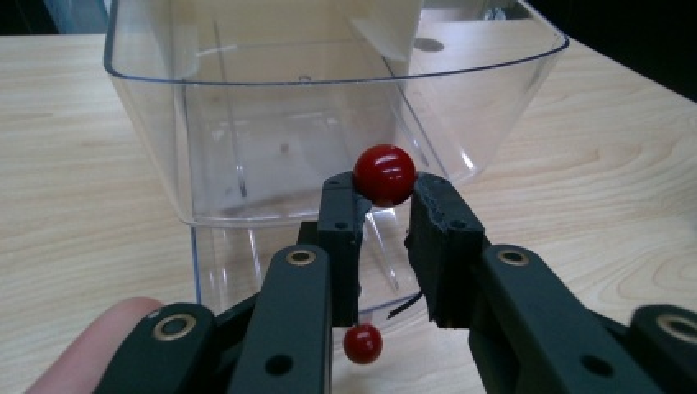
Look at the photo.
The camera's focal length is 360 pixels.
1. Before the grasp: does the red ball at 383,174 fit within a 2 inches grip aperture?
Yes.
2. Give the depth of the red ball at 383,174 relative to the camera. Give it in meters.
The camera sees the red ball at 383,174 at a depth of 0.102 meters.
